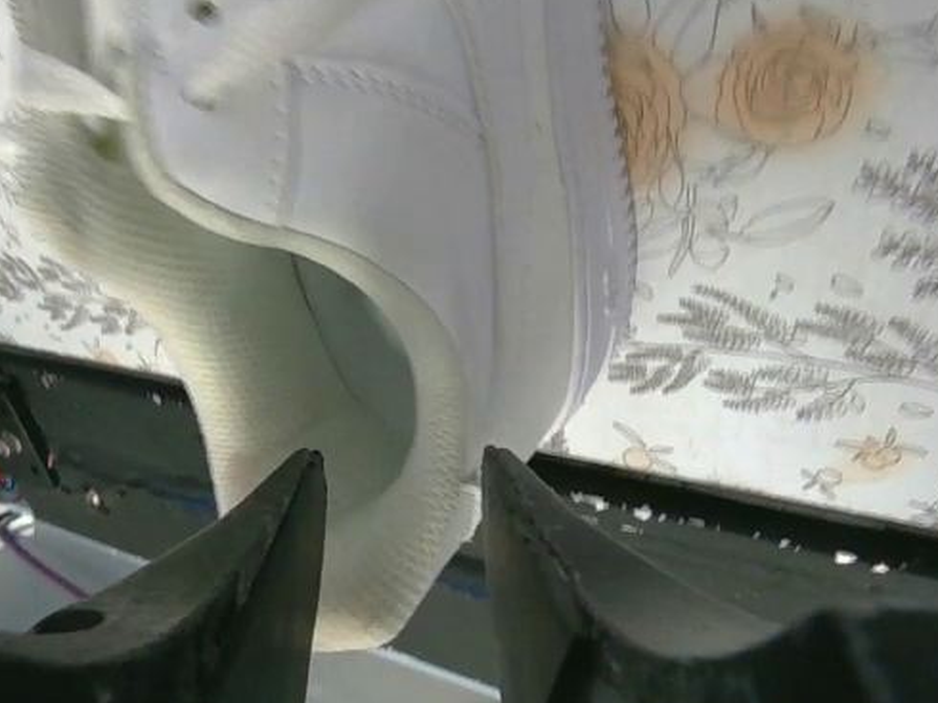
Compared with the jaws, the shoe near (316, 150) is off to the left.
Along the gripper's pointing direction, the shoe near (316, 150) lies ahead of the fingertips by 0.022 m.
